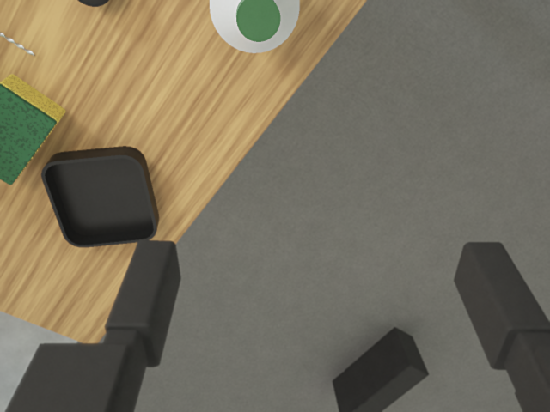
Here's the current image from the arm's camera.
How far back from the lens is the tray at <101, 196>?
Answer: approximately 21.7 in
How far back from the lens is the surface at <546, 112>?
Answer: approximately 58.8 in
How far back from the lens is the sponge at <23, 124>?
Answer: approximately 18.2 in
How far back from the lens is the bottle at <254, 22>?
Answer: approximately 12.6 in
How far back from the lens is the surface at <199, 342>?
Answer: approximately 74.7 in
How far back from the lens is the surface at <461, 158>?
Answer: approximately 61.2 in
